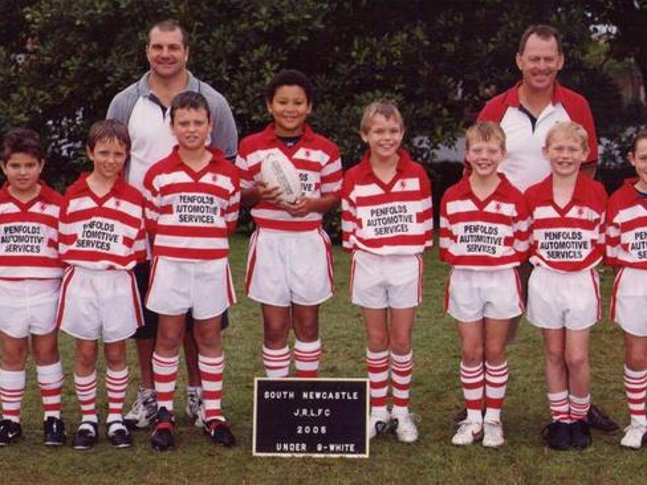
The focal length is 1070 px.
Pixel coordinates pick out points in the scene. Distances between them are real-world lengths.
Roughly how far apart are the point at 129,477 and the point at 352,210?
5.56 feet

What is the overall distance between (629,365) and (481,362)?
2.41ft

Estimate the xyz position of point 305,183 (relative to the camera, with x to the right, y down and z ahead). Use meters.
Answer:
(-0.09, -0.30, 5.38)

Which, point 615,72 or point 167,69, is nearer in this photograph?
point 167,69

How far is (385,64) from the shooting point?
11453 millimetres

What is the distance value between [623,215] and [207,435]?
239cm

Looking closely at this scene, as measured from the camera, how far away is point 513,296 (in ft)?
17.5

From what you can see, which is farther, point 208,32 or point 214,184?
point 208,32

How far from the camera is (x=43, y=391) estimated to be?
5480 millimetres

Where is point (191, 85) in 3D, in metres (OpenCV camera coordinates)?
(-0.70, -0.83, 5.64)

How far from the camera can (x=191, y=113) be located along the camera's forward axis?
520cm

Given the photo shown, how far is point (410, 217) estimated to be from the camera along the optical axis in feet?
17.4

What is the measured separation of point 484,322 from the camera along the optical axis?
17.9ft

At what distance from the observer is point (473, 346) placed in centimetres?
543

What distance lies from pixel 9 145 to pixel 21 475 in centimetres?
159

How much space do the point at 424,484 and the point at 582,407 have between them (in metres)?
1.04

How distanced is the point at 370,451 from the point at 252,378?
5.35 feet

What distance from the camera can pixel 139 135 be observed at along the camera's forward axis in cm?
550

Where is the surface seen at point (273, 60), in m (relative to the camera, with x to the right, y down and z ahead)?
(-0.52, -1.92, 11.27)

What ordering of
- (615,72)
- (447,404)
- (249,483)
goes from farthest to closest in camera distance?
1. (615,72)
2. (447,404)
3. (249,483)

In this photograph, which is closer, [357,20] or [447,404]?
[447,404]

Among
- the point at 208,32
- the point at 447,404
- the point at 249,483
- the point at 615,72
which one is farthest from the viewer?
the point at 615,72

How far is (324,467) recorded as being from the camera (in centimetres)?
516
